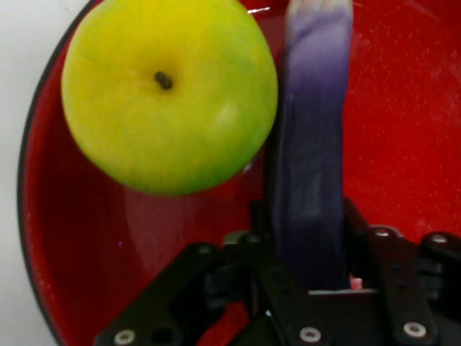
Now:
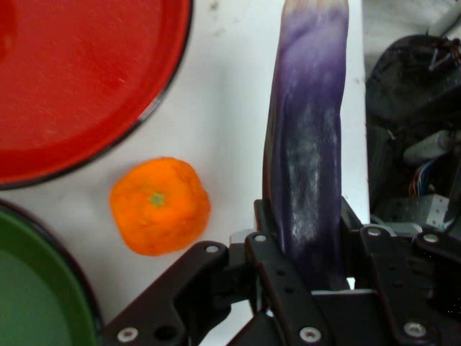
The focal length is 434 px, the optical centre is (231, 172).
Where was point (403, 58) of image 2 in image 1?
out of view
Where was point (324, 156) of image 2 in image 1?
moved
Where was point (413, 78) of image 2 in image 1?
out of view
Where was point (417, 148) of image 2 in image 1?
out of view
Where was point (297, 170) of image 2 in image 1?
moved
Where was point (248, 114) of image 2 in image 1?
out of view
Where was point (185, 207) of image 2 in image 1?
out of view
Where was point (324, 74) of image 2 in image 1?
moved
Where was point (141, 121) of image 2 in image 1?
out of view
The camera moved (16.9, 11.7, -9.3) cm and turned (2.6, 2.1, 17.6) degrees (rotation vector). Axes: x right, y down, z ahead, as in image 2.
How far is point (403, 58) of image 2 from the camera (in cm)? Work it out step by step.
In image 1: out of view, so can't triangulate
Depth by eye ≈ 67.4 cm
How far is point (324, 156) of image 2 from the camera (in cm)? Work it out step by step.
In image 1: it moved, so can't triangulate
Depth by eye ≈ 16.9 cm
